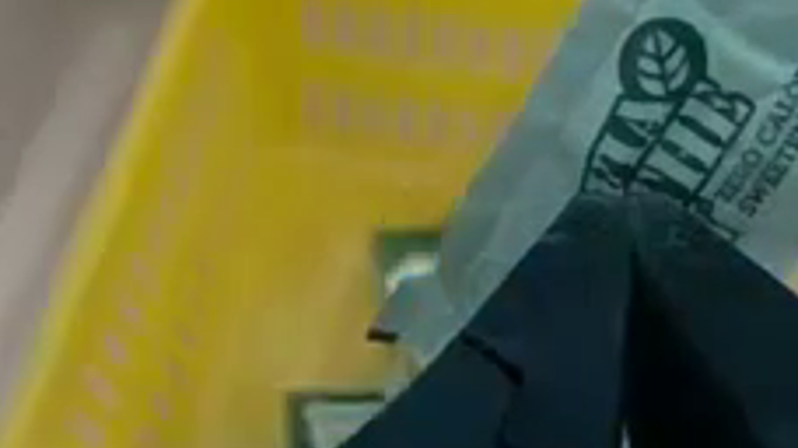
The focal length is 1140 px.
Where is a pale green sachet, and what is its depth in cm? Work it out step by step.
Location: (757, 82)
Opposite edges: (539, 78), (794, 264)
Span in pixels = sqrt((794 - 539)^2 + (264 - 78)^2) = 316 px
Real span: about 3.2 cm
Depth = focal length * real span / span in pixels = 1140 * 3.2 / 316 = 11.5 cm
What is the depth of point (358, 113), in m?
0.253
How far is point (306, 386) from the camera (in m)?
0.225
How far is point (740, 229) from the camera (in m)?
0.115
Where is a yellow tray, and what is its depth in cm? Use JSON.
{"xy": [344, 64], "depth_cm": 24.5}
